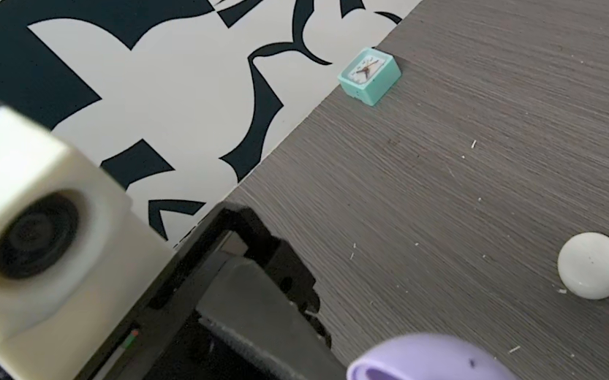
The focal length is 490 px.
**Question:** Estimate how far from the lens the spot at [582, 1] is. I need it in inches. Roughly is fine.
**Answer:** That's 21in.

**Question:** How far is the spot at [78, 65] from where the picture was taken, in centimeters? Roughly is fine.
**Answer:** Roughly 59cm from the viewpoint.

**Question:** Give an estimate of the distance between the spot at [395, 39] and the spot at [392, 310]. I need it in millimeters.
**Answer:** They're about 382mm apart.

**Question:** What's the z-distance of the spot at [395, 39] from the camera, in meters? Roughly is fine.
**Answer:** The camera is 0.67m from the spot at [395, 39].

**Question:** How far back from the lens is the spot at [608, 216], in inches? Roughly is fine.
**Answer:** Approximately 15in.

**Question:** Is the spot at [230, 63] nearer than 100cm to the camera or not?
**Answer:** Yes.

